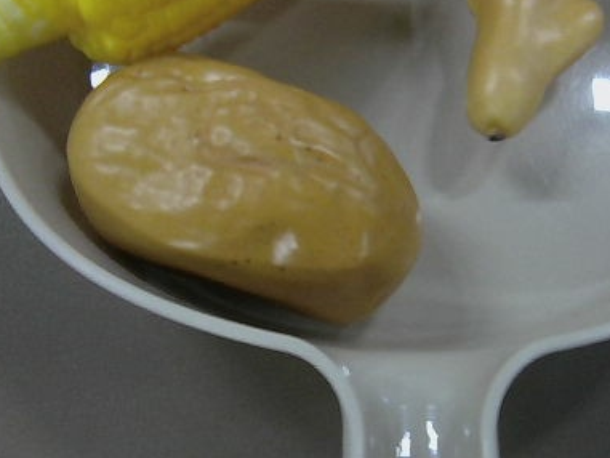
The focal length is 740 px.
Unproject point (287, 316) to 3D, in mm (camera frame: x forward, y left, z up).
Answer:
(193, 5, -23)

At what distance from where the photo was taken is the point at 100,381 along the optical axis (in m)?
0.21

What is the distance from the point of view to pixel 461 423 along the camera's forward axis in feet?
0.49

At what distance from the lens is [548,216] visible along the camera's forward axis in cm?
21.5

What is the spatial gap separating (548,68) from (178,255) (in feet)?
0.36

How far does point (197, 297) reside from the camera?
0.18 meters

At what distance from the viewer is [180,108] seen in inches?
6.81

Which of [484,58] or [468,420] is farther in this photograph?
[484,58]

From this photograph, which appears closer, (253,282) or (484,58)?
(253,282)

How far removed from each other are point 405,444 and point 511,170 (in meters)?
0.10

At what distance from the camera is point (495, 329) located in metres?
0.20

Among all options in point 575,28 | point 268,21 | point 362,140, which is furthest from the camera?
point 268,21

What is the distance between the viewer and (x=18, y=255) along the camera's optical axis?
0.744 feet

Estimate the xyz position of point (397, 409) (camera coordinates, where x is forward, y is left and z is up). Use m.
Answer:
(0.152, -0.019, -0.037)

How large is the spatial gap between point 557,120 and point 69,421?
16.8cm

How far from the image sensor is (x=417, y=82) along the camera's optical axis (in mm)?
229

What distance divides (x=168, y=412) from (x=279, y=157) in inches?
3.43

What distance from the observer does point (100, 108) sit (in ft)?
0.59

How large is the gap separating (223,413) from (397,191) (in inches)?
3.28

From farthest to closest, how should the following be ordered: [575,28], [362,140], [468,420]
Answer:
[575,28], [362,140], [468,420]

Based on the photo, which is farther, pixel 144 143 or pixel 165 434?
pixel 165 434

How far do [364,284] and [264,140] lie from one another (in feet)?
0.13

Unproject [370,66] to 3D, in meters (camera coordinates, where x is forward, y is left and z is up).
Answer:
(0.231, -0.020, 0.050)
